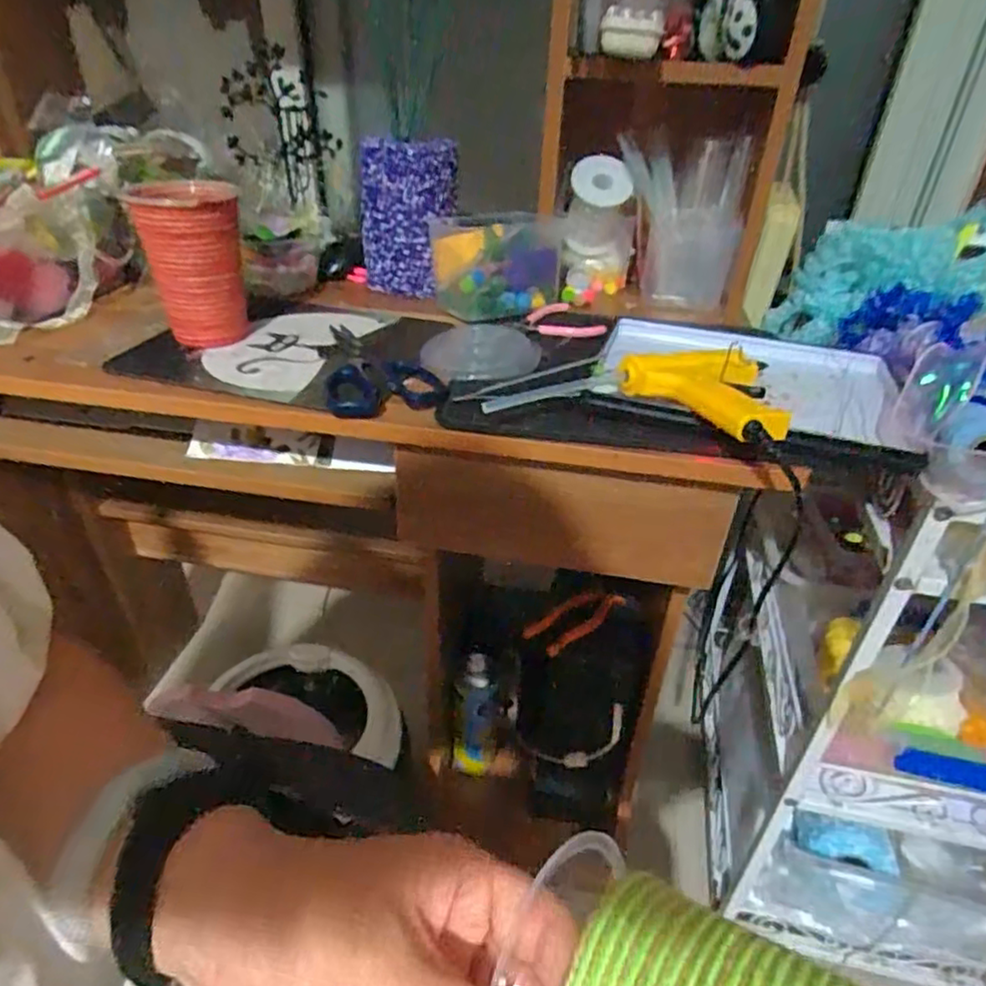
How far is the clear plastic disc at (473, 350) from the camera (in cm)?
57.2
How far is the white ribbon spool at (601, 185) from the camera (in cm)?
69.2
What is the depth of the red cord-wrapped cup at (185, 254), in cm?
55.8
